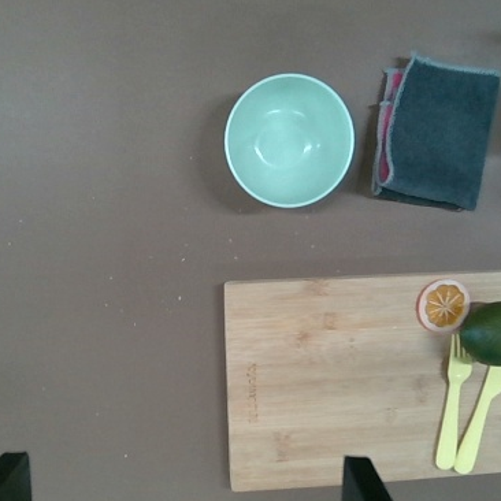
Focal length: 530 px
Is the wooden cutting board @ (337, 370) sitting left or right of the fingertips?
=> Right, as far as I can tell.
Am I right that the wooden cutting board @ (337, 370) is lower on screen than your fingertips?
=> No.
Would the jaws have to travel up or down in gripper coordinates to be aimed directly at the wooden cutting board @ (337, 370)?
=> Go down.
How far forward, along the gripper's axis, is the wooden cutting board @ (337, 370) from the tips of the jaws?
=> Looks like 0.396 meters.
